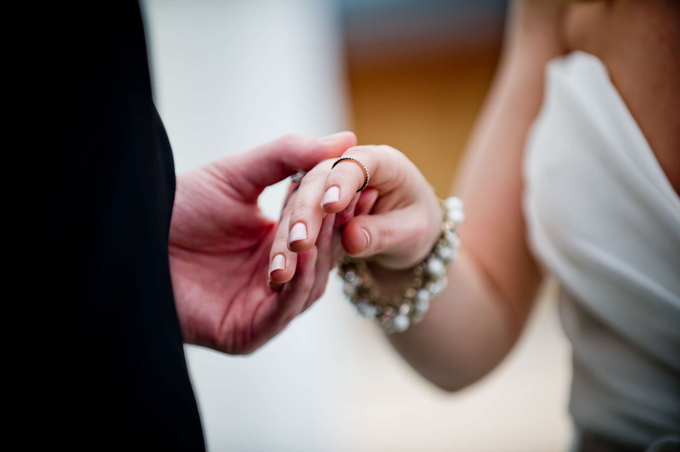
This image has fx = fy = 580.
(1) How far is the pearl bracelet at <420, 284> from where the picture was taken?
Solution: 26.8 centimetres
